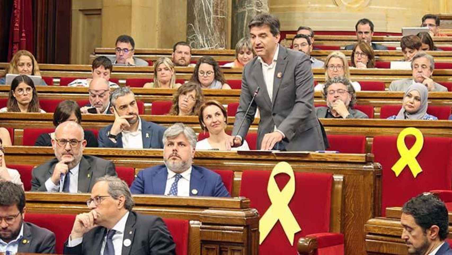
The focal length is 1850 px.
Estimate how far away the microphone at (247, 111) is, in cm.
968.7
